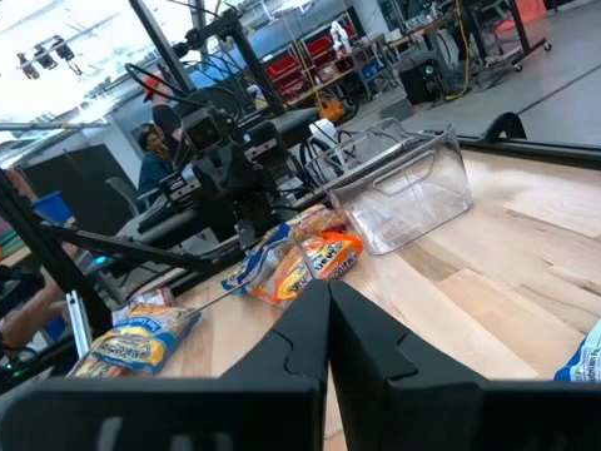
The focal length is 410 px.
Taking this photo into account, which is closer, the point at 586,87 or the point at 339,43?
the point at 586,87

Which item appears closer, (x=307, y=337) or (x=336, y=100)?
(x=307, y=337)

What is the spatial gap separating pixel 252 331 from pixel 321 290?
424mm

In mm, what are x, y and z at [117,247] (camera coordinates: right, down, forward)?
(-318, 38, 696)

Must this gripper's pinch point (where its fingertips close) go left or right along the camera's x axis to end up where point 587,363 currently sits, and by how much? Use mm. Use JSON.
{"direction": "right", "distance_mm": 151}

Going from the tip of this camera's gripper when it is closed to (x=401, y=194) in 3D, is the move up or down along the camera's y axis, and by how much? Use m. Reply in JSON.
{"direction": "up", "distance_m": 0.057}

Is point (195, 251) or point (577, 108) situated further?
point (577, 108)

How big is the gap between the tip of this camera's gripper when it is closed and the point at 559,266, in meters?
0.321

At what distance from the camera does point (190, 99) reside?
2.064ft

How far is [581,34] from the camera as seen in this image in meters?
4.304

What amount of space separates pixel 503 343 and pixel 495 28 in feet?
18.712

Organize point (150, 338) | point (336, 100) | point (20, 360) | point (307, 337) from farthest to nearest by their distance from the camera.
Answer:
point (336, 100), point (20, 360), point (150, 338), point (307, 337)

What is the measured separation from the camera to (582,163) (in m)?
0.470

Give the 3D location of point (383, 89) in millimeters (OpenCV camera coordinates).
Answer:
(1075, -1760, 5355)

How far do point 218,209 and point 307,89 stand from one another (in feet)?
13.908

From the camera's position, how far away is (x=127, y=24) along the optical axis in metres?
4.362

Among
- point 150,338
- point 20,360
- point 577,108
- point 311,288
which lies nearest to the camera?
point 311,288

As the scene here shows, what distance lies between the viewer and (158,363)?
0.522 m

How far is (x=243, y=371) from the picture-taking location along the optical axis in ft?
0.200

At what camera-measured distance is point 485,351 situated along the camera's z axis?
0.996 feet

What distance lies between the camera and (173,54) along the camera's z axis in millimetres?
1104

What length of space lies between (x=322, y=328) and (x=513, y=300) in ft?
1.037

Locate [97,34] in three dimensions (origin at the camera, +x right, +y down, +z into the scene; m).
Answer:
(-2.172, -2.037, 4.279)

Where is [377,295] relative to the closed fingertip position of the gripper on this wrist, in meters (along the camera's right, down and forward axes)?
(0.076, 0.055, 0.333)

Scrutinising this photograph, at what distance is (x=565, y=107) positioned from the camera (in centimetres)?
290.1

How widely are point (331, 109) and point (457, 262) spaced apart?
5047mm

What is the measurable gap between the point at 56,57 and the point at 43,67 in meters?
0.176
